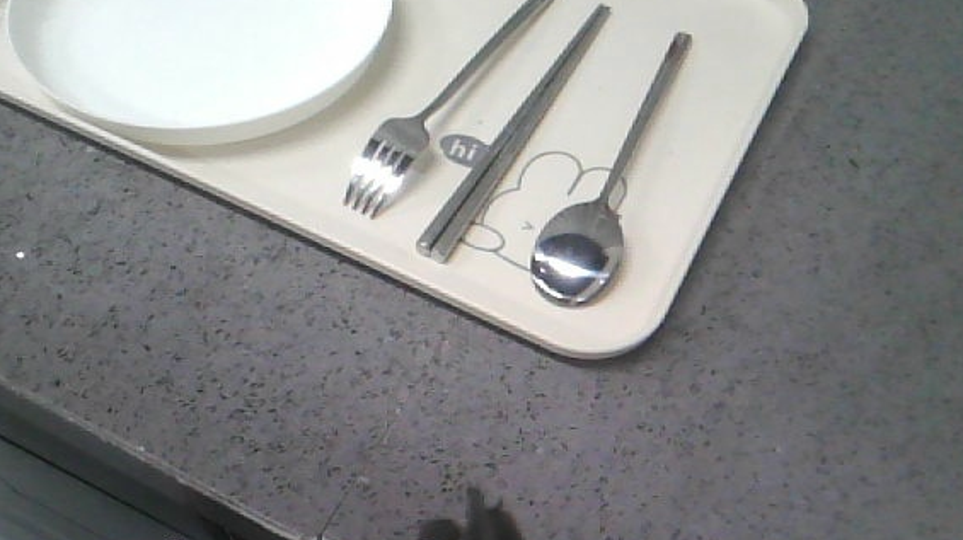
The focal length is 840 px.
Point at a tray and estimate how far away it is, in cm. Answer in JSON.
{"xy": [743, 16], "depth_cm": 44.8}
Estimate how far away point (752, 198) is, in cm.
38.4
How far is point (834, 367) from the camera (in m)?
0.338
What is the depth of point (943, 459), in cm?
31.8
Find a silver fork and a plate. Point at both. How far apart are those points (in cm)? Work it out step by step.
Silver fork: pixel (399, 140), depth ≈ 37.4 cm
Plate: pixel (176, 53), depth ≈ 41.2 cm
Gap across the image ≈ 12.3 cm
Depth gap = 41.2 − 37.4 = 3.8 cm
Straight-line distance = √(gap across the image² + depth gap²) = √(12.3² + 3.8²) = 12.9 cm
